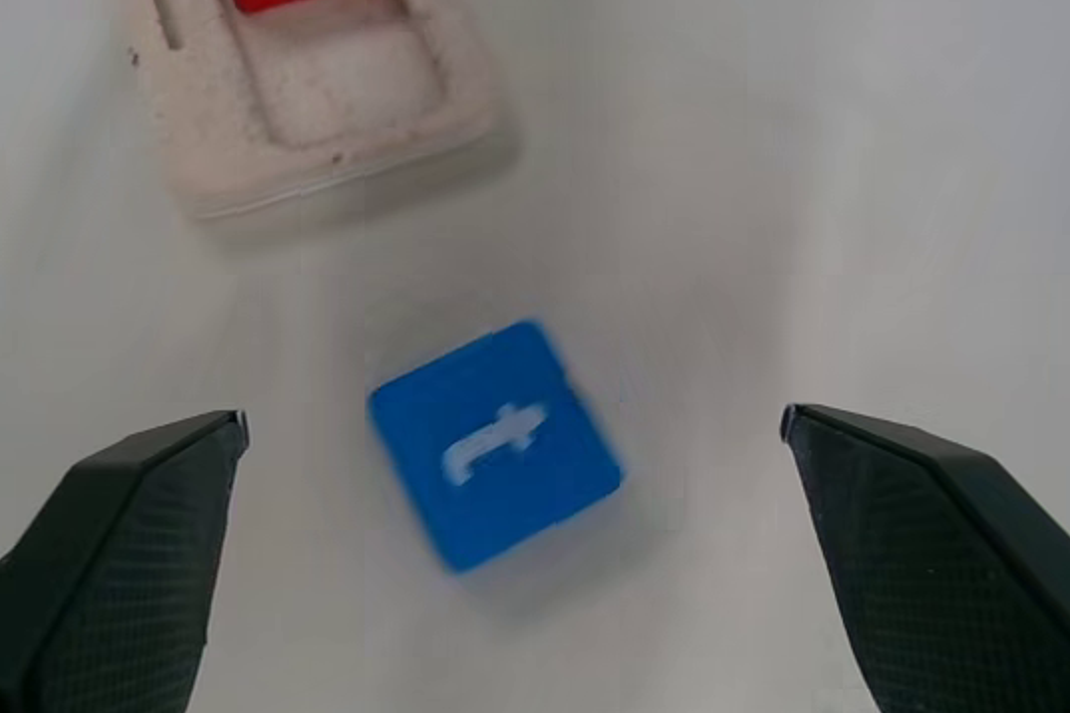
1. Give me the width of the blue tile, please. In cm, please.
3.0 centimeters
